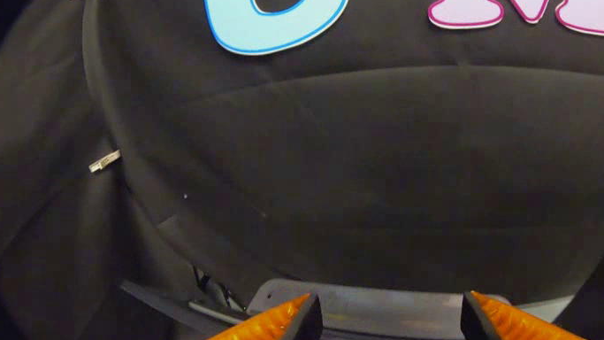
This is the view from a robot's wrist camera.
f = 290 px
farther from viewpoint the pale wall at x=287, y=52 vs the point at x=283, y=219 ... no pale wall in view
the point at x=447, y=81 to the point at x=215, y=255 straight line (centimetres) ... 86.2
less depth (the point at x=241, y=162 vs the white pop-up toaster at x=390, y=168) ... white pop-up toaster not found
